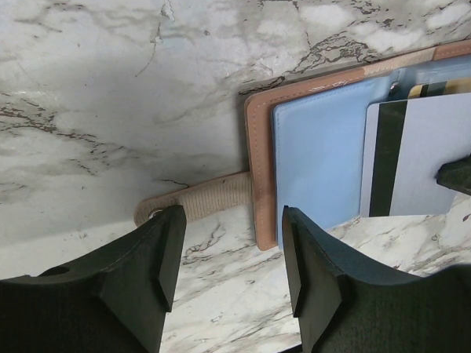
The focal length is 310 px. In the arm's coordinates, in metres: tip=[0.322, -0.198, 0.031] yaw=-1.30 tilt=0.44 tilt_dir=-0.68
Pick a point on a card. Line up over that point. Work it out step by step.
Card: at (414, 136)
Spot straight below the gripper: (223, 196)
Gap right in the image ≈ 0.098 m
Gap up in the image ≈ 0.026 m
Image right, in the arm's axes = (cos(yaw), sin(yaw)) = (cos(-1.30), sin(-1.30)) = (0.267, -0.964)
Image up, in the arm's axes = (-sin(yaw), cos(yaw)) = (0.964, 0.267)
Move = gap right * image right + gap up * image up = 0.098 * (0.267, -0.964) + 0.026 * (0.964, 0.267) = (0.051, -0.088) m
New position = tip + move = (0.322, -0.198) + (0.051, -0.088) = (0.373, -0.286) m
Length of the move = sqrt(0.051^2 + (-0.088)^2) = 0.102 m
Lined up to begin with (within 0.02 m)? 0.102 >= 0.02, so no
